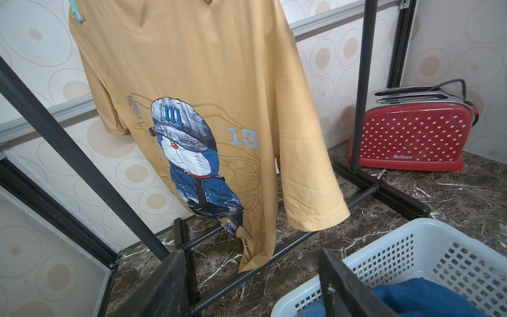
1. With the picture turned half a revolution, where would the gripper lie relative to the teal clothespin at (78,18), right or left?
left
2. Should someone behind the camera, looking the same way, grab the teal clothespin at (78,18) with their left or right hand if they want to reach across their body?
right
3. Moving sideways, through which edge could the basket at (425,250) leave the frame only after the longer trip: right or left?
left
